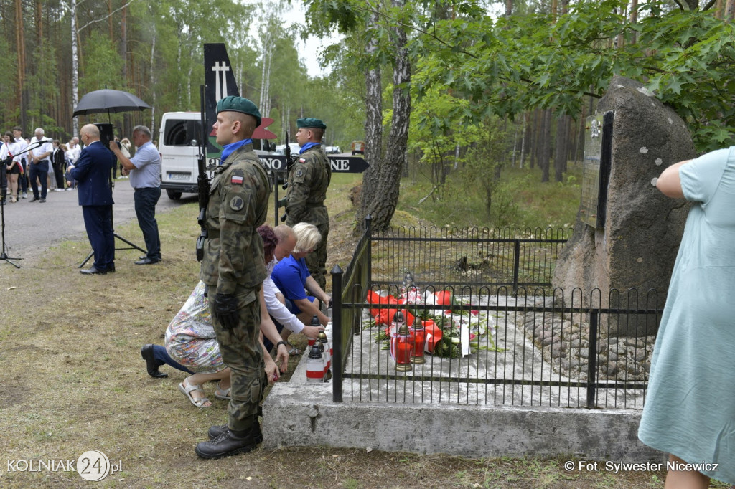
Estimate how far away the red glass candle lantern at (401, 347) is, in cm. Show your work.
Edge pixels: (403, 323), (403, 371)
Physical size: about 32.5 cm
Size in pixels = 371 - 323 = 48 px
Focal length: about 630 px
Depth = focal length * physical size / size in pixels = 630 * 32.5 / 48 = 426.6 cm
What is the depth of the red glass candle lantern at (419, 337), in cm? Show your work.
Edge pixels: (417, 317), (420, 363)
Physical size: about 32.9 cm
Size in pixels = sqrt((420 - 417)^2 + (363 - 317)^2) = 46 px
Depth = focal length * physical size / size in pixels = 630 * 32.9 / 46 = 450.6 cm
